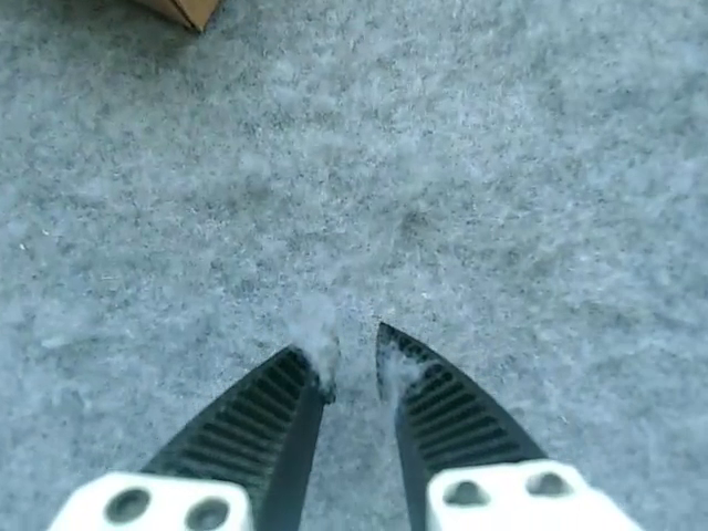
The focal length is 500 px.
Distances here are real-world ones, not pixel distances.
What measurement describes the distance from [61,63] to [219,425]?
12.6cm

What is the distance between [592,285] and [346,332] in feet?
0.21

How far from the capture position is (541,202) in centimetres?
13.1

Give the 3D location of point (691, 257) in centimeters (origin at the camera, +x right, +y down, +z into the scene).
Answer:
(8.5, -0.2, 12.6)

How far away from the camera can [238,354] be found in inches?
5.43

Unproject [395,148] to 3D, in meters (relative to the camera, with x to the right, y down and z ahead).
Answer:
(0.011, -0.032, 0.137)

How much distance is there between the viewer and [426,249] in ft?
0.44

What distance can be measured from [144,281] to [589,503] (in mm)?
121

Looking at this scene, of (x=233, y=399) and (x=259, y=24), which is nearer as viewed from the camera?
(x=233, y=399)

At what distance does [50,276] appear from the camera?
14.7 cm

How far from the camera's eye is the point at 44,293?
14.7 centimetres

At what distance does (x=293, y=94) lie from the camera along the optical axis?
0.14 metres

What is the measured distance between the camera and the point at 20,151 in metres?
0.15

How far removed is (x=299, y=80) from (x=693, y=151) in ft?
0.35

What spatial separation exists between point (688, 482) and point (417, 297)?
80 millimetres

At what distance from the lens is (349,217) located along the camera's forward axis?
0.14 metres

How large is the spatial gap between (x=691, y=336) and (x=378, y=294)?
7.8cm

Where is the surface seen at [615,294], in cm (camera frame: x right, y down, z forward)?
(6.6, 0.8, 12.7)

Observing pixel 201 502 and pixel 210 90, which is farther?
pixel 210 90

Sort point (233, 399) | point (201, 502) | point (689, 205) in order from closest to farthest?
point (201, 502)
point (233, 399)
point (689, 205)

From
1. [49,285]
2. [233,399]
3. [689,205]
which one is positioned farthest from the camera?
[49,285]

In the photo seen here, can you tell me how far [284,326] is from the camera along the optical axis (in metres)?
0.14

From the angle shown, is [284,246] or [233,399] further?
[284,246]
